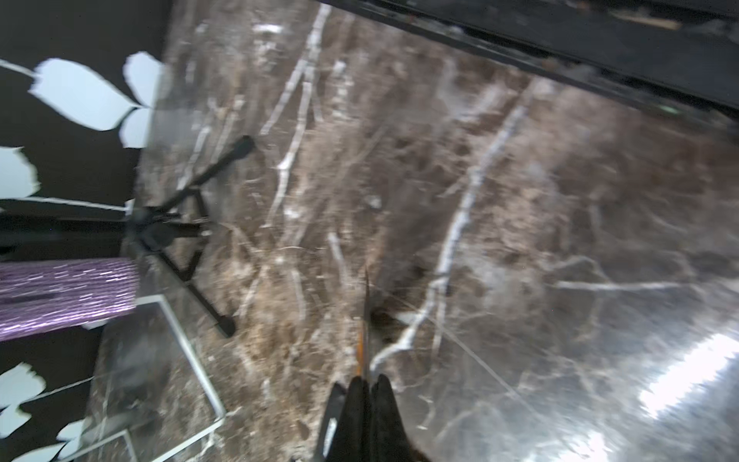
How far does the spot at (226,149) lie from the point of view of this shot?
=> Maybe 288 mm.
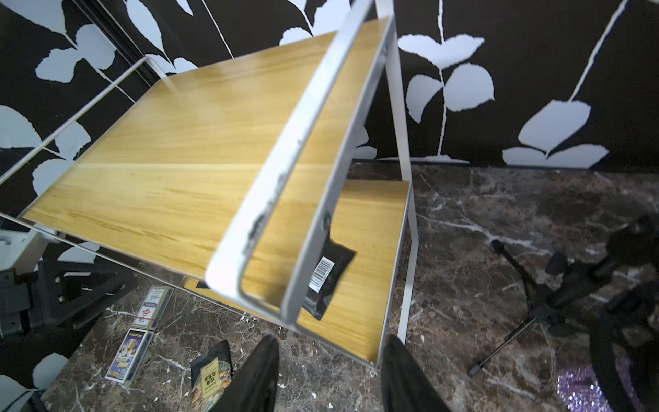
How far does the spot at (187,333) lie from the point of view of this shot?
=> Maybe 477 mm.
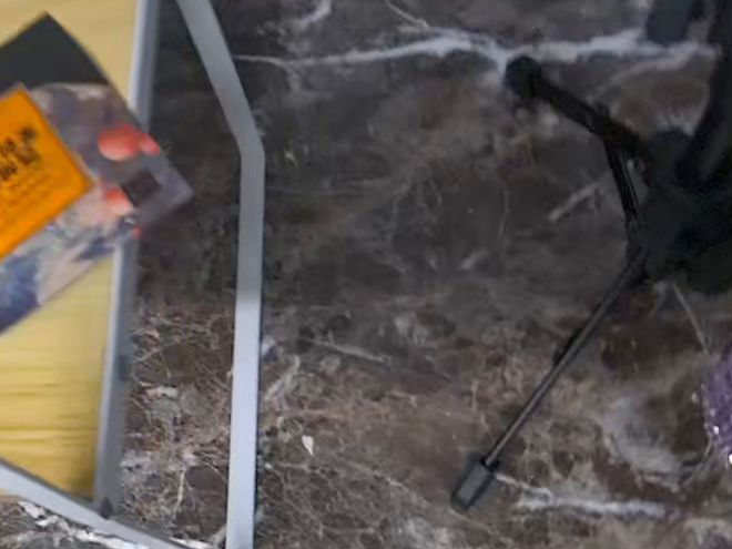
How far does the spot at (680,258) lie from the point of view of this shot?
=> Maybe 301 mm.
